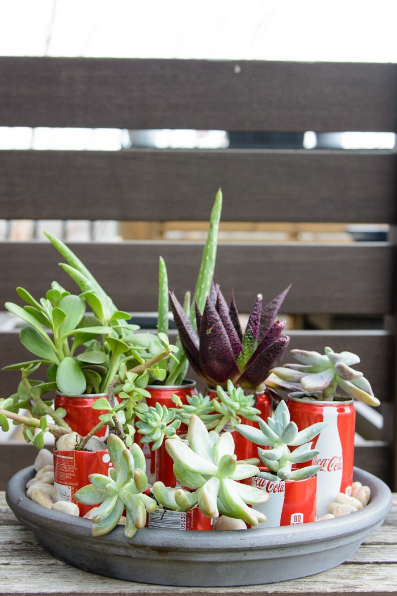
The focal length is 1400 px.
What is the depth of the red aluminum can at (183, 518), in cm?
114.2
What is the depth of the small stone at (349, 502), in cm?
136.9
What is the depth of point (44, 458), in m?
1.508
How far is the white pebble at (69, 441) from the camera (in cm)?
130.5
